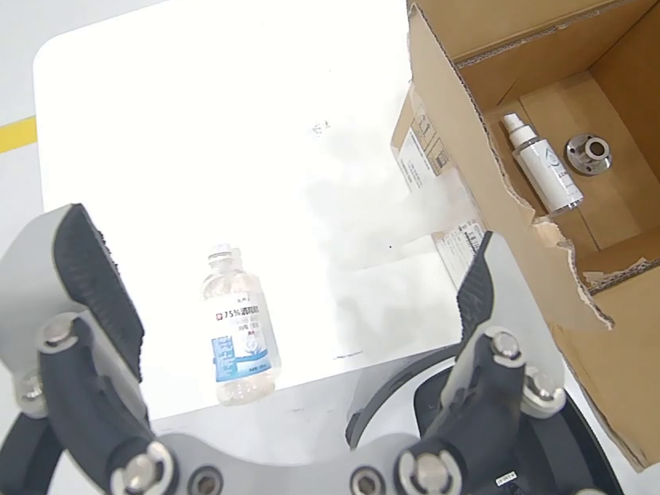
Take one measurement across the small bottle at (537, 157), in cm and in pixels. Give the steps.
Actual size ≈ 13.4 cm
Endpoints: (510, 114), (569, 209)
Apparent size = sqrt((569 - 510)^2 + (209 - 114)^2) = 112 px
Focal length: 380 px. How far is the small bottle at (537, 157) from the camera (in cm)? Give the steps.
Depth = focal length * actual size / apparent size = 380 * 13.4 / 112 = 45.5 cm
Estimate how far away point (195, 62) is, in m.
0.543
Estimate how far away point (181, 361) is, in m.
0.481
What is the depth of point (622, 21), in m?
0.392
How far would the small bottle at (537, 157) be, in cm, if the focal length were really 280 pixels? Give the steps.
Depth = focal length * actual size / apparent size = 280 * 13.4 / 112 = 33.5 cm
